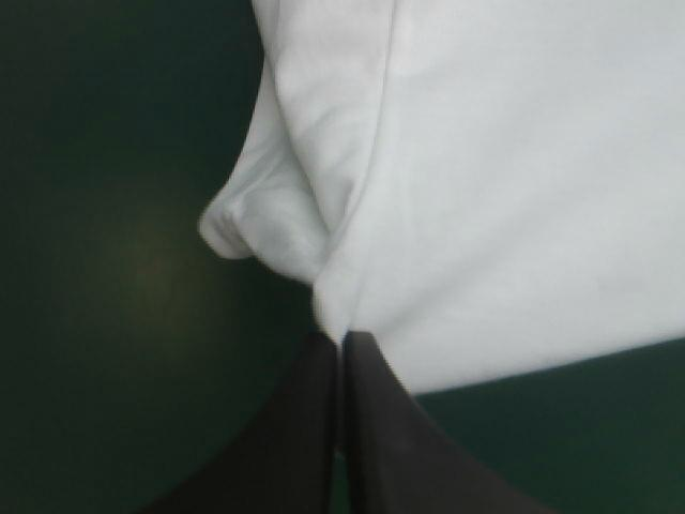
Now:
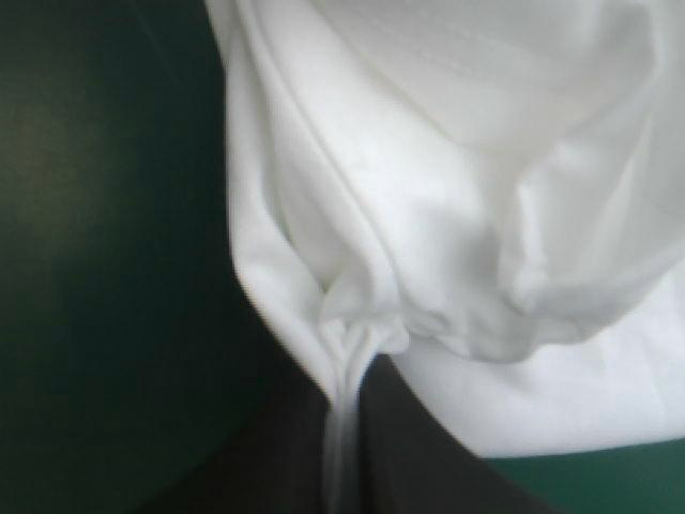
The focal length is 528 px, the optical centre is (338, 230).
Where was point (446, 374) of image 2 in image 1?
out of view
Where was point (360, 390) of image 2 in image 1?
on the gripper
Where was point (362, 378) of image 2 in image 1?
on the gripper
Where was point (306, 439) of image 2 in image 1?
on the gripper
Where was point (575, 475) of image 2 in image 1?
out of view
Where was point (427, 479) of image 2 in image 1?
on the gripper
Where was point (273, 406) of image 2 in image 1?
on the gripper
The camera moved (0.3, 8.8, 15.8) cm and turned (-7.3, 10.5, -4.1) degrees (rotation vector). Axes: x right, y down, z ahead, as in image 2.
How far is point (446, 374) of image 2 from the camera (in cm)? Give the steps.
Same point in image 1: out of view, so can't triangulate
Depth ≈ 13.8 cm
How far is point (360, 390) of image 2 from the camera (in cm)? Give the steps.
Same point in image 1: it moves with the camera, so can't triangulate
Depth ≈ 9.1 cm
